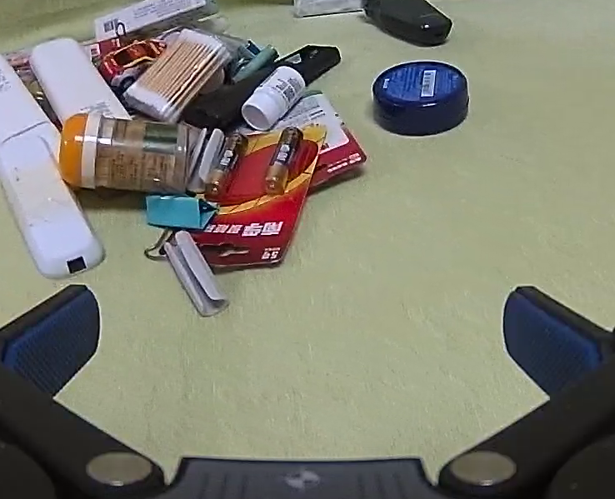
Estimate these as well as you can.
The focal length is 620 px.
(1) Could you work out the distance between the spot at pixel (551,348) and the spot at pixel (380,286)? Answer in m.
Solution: 0.208
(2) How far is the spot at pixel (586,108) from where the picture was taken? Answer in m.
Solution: 0.415
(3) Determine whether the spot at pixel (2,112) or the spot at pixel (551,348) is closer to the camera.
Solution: spot at pixel (551,348)
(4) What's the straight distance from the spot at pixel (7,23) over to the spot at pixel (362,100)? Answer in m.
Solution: 0.421
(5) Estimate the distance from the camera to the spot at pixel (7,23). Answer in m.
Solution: 0.596
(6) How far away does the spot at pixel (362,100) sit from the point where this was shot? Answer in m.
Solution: 0.459
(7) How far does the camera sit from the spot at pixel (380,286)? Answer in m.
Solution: 0.319
